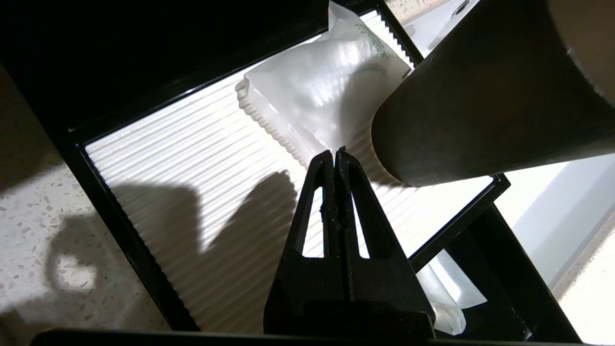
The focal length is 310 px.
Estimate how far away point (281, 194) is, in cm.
16.7
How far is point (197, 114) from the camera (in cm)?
16.5
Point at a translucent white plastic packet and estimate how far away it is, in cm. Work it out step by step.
Location: (319, 88)
Edge pixels: (274, 128), (379, 38)
Apparent span = sqrt((379 - 274)**2 + (128 - 38)**2) = 138 px
Physical span ~ 8.2 cm
Depth = focal length * physical span / apparent span = 310 * 8.2 / 138 = 18.4 cm
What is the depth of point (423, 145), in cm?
14.7
